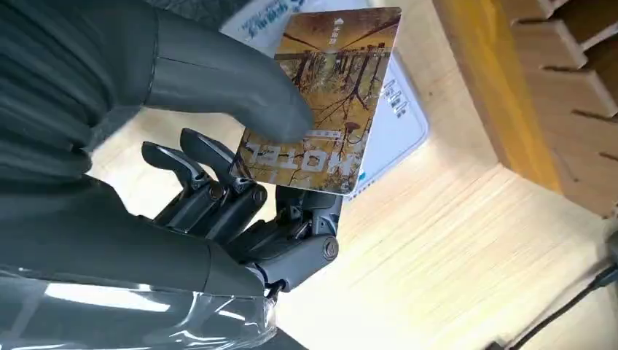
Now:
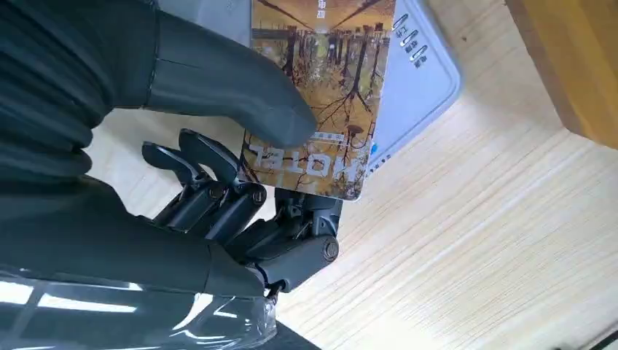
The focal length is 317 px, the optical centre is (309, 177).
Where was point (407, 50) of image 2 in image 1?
[393, 104]
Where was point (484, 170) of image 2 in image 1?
[441, 193]
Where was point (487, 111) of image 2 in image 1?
[444, 148]
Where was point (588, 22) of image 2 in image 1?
[513, 95]
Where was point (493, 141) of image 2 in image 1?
[448, 171]
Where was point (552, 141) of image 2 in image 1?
[490, 172]
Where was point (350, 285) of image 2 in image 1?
[331, 289]
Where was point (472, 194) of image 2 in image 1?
[431, 212]
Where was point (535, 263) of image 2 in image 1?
[476, 270]
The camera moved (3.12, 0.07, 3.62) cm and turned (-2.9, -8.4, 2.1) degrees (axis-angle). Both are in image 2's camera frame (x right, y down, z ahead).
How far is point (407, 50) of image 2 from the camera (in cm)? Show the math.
Match in image 1: (393, 104)
Lens distortion: small
Without the rotation = (393, 104) rotated by (2.9, 8.4, -2.1) degrees = (443, 78)
Parallax in x = 443 - 407 = 36 px
Pixels from centre = 443 - 309 = 134 px
Depth = (focal length * move right - pixels from centre * move ahead) / parallax = (317 * 3.12 - 134 * 3.62) / 36 = (989.04 - 485.08) / 36 = 503.96 / 36 = 14.0 cm
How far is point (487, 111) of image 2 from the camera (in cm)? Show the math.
Match in image 1: (444, 148)
Lens distortion: small
Without the rotation = (444, 148) rotated by (2.9, 8.4, -2.1) degrees = (503, 123)
Parallax in x = 503 - 487 = 16 px
Pixels from centre = 503 - 309 = 194 px
Depth = (focal length * move right - pixels from centre * move ahead) / parallax = (317 * 3.12 - 194 * 3.62) / 16 = (989.04 - 702.28) / 16 = 286.76 / 16 = 17.9 cm
